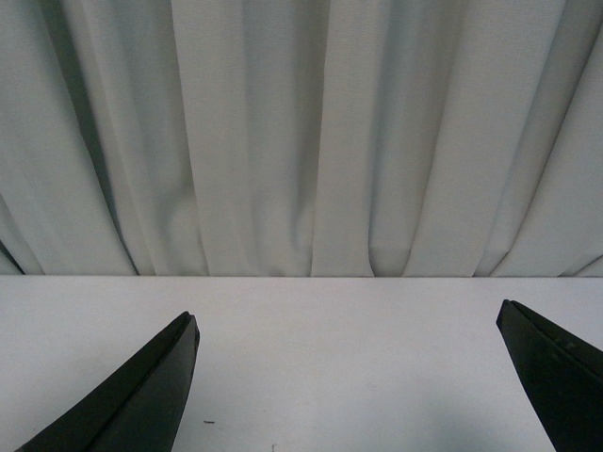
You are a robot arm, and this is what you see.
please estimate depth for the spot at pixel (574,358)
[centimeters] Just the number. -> 7.4
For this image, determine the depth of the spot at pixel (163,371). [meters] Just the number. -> 0.080
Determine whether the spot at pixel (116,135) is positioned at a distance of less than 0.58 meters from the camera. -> Yes.
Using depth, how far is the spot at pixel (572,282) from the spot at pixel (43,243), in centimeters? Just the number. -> 72.3
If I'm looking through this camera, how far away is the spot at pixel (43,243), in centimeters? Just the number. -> 49.9
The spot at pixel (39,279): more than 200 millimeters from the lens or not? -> Yes.
